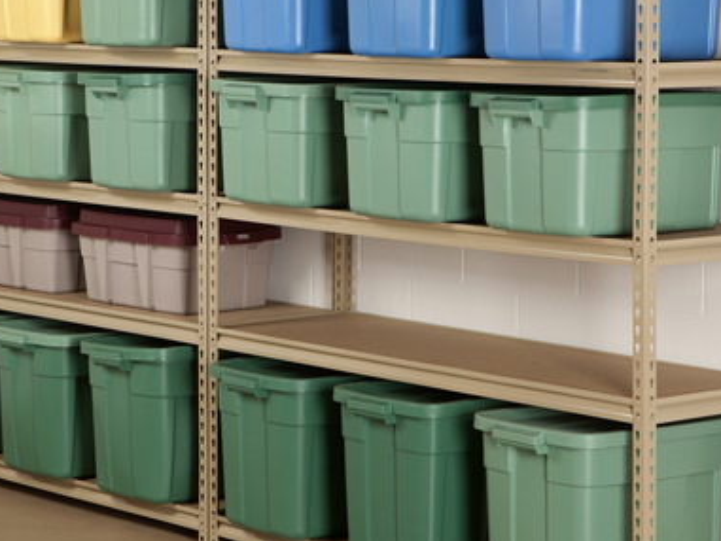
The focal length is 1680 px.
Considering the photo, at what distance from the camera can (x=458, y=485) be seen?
5.02 meters

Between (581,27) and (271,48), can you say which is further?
(271,48)

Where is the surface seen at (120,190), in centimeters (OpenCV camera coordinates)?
(-85, -28, 589)

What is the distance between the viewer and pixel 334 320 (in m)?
5.88

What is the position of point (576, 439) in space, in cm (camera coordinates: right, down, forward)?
(57, 45, 453)

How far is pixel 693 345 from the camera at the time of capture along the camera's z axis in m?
5.08

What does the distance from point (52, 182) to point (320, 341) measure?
1.30 meters

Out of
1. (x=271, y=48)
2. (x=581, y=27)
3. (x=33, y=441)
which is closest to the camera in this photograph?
(x=581, y=27)

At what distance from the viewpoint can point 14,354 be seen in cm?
624

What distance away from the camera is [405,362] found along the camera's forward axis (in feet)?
16.7

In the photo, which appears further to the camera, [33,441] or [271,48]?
[33,441]

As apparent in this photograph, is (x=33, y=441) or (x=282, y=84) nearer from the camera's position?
(x=282, y=84)

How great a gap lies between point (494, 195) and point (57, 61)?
6.87 feet

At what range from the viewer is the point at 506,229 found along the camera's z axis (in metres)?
4.71

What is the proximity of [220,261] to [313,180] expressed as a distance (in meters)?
0.67

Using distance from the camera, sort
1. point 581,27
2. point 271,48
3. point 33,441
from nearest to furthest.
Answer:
point 581,27 → point 271,48 → point 33,441

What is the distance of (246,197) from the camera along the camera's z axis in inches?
213

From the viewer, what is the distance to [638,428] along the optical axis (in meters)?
4.54

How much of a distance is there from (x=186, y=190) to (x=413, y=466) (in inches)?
53.7

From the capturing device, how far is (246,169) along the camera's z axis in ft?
17.7

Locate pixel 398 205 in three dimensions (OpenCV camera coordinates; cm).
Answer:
(11, -19, 494)

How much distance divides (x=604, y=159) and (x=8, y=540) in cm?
258

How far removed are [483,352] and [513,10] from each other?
1.22m
